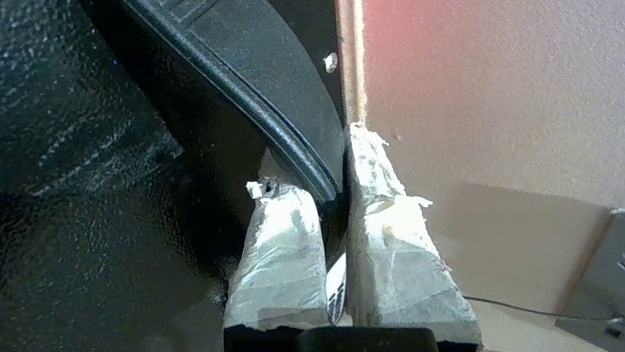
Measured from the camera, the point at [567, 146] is 0.336 m away.
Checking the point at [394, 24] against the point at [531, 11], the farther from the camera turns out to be the point at [394, 24].
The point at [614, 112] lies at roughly 0.303 m from the camera.
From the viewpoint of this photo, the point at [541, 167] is 0.359 m away.
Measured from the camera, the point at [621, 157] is 0.319 m away.
